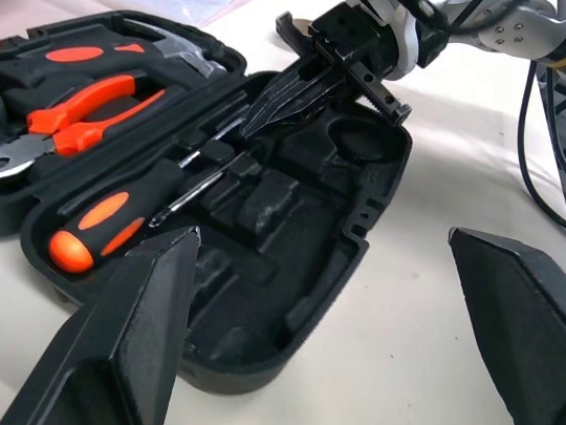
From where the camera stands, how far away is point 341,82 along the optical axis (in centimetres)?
27.9

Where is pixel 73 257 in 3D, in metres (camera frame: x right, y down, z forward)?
(-0.094, 0.020, 0.185)

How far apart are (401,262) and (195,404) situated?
0.481 feet

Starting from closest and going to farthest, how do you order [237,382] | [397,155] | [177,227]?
[237,382] → [177,227] → [397,155]

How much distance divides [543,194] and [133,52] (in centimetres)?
34.6

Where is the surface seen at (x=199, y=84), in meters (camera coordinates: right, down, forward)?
(-0.060, -0.093, 0.301)

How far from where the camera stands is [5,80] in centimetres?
26.8

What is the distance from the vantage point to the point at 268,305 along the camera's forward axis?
201 mm

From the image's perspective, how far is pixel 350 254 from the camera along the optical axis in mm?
221

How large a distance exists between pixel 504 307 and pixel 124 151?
0.695 feet

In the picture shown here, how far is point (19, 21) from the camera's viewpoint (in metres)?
0.383

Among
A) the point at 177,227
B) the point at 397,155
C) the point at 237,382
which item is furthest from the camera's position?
the point at 397,155

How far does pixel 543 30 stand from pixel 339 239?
19.8 cm

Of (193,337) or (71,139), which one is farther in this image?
(71,139)

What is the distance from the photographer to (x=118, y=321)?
0.207 feet

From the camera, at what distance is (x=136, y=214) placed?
0.692ft

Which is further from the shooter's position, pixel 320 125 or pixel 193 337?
pixel 320 125

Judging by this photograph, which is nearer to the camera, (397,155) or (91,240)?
(91,240)

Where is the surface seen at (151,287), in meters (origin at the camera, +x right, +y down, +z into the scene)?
(-0.023, 0.013, 0.071)

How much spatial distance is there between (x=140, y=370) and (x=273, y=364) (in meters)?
0.112

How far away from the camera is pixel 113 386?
0.060 m

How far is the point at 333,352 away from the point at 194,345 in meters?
0.069

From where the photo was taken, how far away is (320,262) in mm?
227
